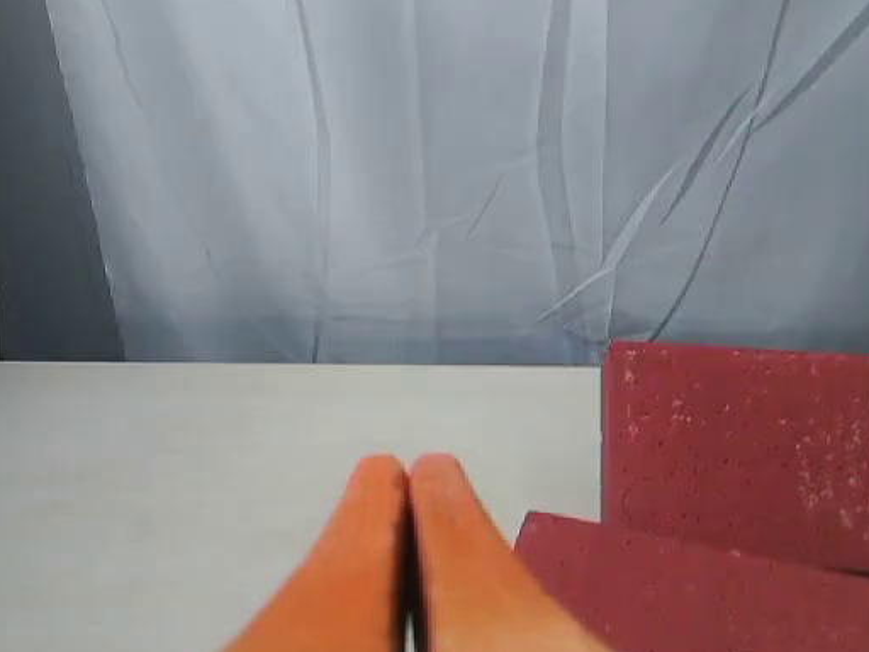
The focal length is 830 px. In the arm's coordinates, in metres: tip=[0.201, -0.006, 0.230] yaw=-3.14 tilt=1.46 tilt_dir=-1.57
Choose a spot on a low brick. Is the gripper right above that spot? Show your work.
Low brick: at (672, 610)
Spot straight below the gripper: below the picture
Gap right in the picture: about 0.127 m
Gap up in the picture: about 0.183 m
Picture right, in the arm's axes = (cos(yaw), sin(yaw)) = (cos(-3.14), sin(-3.14)) = (-1.000, -0.002)
Picture up, in the arm's axes = (-sin(yaw), cos(yaw)) = (0.002, -1.000)
Move = gap right * picture right + gap up * picture up = 0.127 * (-1.000, -0.002) + 0.183 * (0.002, -1.000) = (-0.127, -0.183) m
Target = tip + move = (0.201, -0.006) + (-0.127, -0.183) = (0.074, -0.189) m
Length of the move = sqrt((-0.127)^2 + (-0.183)^2) = 0.223 m
Lined up (within 0.02 m)? 0.223 >= 0.02, so no
